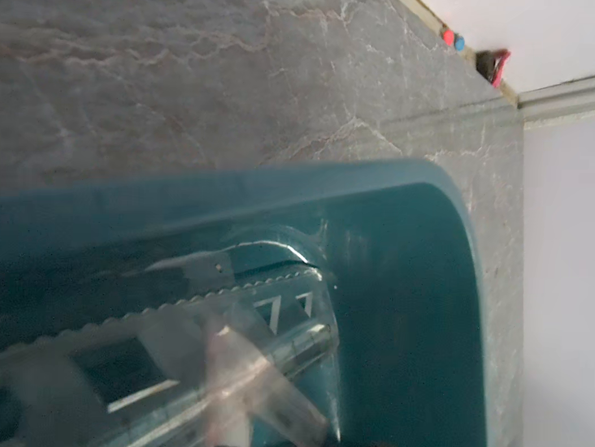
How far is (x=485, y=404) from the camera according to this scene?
12.8 centimetres

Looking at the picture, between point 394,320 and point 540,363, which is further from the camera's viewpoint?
point 540,363

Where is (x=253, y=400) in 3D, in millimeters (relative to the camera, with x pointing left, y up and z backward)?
(15, -58, -128)

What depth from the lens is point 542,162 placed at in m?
0.528

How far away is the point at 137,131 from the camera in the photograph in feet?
0.344

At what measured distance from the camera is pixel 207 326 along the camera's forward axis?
114 mm

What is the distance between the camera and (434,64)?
265 millimetres

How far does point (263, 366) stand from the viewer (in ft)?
0.433

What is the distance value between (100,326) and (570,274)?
577 millimetres

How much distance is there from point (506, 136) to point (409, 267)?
1.206 feet

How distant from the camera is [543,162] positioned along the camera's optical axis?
52.7 centimetres

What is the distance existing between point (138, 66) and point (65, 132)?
0.089 feet

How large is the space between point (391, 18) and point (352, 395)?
0.186 metres

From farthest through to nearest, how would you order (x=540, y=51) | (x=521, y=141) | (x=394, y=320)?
(x=521, y=141) > (x=540, y=51) > (x=394, y=320)

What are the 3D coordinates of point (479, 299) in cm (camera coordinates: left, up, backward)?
(-5.8, -2.3, -12.1)

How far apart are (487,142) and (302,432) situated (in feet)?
1.047

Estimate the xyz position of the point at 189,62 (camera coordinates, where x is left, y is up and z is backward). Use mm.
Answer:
(33, 45, -118)

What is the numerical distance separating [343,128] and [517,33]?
28.3 cm

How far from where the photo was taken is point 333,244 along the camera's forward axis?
0.475 feet

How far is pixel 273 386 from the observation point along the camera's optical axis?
13.6cm

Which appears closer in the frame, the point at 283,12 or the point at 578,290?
the point at 283,12

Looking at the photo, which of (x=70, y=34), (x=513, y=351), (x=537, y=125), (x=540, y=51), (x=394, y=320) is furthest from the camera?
(x=537, y=125)

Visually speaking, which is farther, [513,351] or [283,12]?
[513,351]
